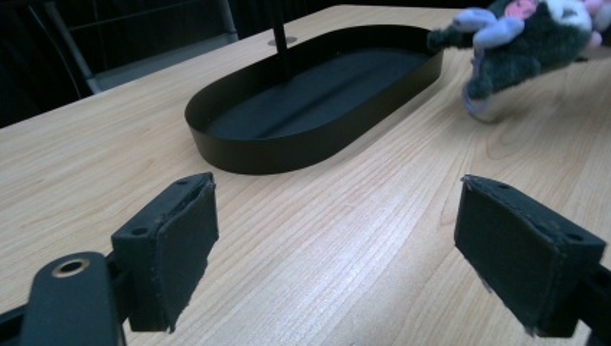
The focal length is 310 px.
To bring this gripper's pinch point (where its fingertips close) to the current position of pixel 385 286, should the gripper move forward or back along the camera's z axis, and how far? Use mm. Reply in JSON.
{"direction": "forward", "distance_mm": 37}

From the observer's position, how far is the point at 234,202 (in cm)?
21.3

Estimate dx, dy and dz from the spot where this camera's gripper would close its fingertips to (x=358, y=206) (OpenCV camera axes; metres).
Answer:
(0.023, 0.013, 0.081)

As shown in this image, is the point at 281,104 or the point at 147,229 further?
the point at 281,104

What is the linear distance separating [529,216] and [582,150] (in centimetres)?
19.8

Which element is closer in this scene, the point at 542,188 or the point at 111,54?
the point at 542,188

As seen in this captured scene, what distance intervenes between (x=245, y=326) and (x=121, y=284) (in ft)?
0.313

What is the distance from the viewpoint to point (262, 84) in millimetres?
350

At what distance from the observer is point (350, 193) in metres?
0.205

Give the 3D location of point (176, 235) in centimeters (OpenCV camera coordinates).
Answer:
(-3.0, 1.4, 7.1)

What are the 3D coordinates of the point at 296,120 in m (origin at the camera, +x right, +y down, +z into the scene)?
(-0.009, -0.049, 0.289)

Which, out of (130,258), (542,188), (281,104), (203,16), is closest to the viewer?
(130,258)

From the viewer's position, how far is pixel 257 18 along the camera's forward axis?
6.378ft

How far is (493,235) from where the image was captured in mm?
79

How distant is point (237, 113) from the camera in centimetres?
31.6

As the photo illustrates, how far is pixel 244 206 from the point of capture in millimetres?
208

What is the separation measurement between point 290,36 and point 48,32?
147.8cm

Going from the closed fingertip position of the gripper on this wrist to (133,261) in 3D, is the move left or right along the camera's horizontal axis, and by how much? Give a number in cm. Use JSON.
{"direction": "left", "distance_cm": 4.5}

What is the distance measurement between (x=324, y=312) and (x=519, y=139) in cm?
19.2

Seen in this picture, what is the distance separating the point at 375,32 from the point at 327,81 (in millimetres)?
117

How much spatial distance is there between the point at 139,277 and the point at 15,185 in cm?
29.4

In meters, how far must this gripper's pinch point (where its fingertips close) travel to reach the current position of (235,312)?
0.082

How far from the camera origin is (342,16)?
602mm

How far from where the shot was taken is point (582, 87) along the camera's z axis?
0.276 meters

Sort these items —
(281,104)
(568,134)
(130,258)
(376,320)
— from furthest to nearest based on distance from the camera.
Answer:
1. (281,104)
2. (568,134)
3. (376,320)
4. (130,258)

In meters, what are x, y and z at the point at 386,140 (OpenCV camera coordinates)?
(0.064, -0.026, 0.248)
